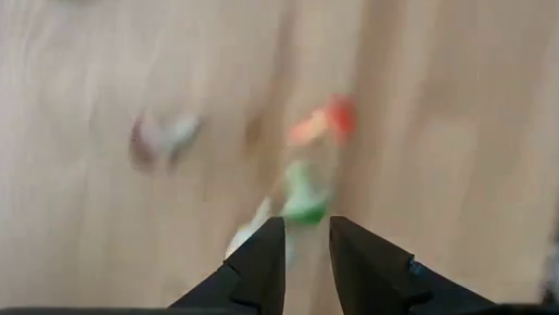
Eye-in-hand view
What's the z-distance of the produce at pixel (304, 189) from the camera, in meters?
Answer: 0.202 m.
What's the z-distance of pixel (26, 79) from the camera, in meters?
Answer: 0.176 m.
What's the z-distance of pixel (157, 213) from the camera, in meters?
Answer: 0.197 m.
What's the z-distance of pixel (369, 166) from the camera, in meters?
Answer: 0.224 m.
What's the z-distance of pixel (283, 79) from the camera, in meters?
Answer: 0.206 m.
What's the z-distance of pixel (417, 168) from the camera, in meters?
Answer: 0.232 m.
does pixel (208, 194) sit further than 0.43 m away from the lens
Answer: No.
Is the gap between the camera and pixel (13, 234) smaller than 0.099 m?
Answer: No.
